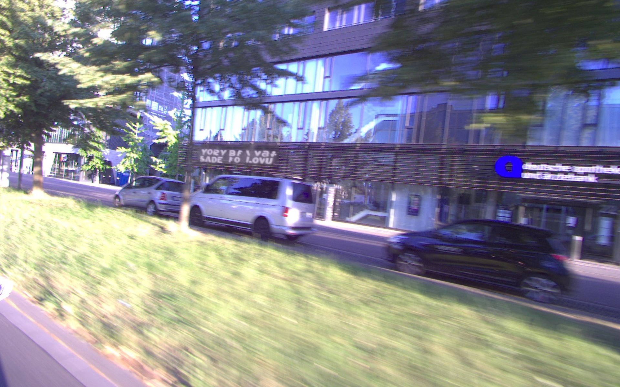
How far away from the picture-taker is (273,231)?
9389 mm

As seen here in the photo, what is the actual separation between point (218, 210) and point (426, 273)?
262 inches

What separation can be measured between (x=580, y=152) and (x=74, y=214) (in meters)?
20.6

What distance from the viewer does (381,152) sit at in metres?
19.7

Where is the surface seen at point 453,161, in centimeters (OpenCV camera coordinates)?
(782, -214, 1749)

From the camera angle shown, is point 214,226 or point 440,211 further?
point 440,211

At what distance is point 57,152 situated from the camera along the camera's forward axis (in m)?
43.4

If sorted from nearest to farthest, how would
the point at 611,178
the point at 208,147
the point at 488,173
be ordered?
the point at 611,178, the point at 488,173, the point at 208,147

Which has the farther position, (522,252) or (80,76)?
(80,76)

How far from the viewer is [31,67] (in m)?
11.3

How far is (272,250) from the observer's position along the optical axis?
24.3 ft

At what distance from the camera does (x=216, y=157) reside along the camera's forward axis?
26.1 m

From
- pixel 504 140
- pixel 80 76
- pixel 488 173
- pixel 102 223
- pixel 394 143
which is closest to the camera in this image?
pixel 504 140

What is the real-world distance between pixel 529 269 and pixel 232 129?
24.3 m

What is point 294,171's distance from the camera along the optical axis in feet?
79.2

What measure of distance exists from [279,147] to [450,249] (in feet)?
60.3

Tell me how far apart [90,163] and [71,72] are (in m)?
37.8

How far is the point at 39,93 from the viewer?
11.1 meters

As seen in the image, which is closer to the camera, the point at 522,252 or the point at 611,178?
the point at 522,252

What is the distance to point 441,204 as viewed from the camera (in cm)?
1800

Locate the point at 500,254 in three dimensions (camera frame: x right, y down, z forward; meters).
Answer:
(3.76, 1.01, 6.35)

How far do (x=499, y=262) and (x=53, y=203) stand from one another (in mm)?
14561

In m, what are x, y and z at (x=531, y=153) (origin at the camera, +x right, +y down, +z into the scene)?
(10.77, -2.28, 15.60)
